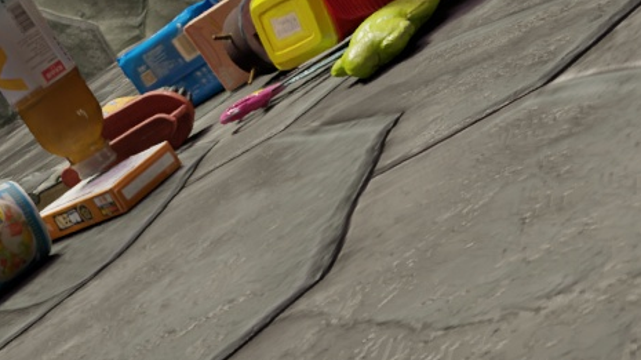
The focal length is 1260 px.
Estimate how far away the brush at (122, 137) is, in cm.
118.5
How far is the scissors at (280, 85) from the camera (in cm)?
107.7
